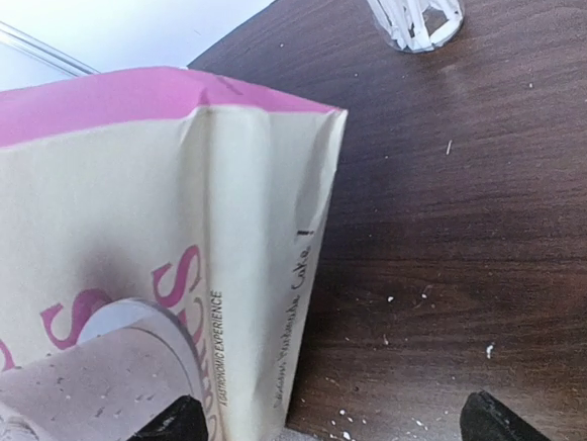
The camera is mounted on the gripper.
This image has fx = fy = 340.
The approach depth from the fingertips to the white paper bag @ (169, 186) is about 0.043 m.
To face the white paper bag @ (169, 186) head-on, the hand should translate 0.056 m to the left and 0.059 m up.
